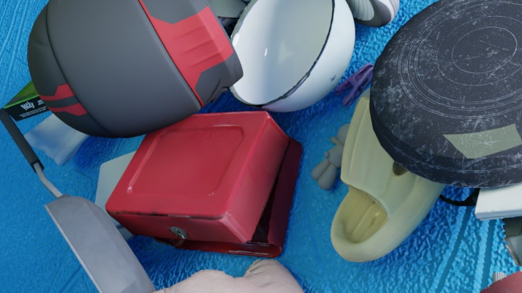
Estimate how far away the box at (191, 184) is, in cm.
67.1
